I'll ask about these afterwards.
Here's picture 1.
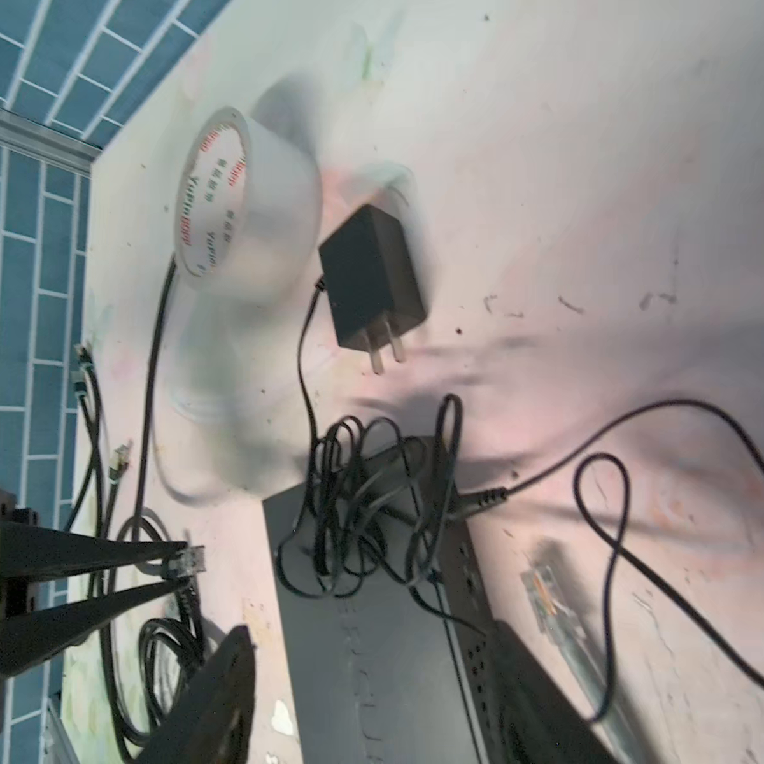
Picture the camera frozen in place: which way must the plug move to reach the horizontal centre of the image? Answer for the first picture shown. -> right
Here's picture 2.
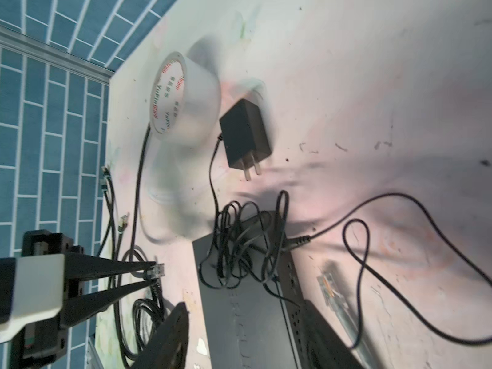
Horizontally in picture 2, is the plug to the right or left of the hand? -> left
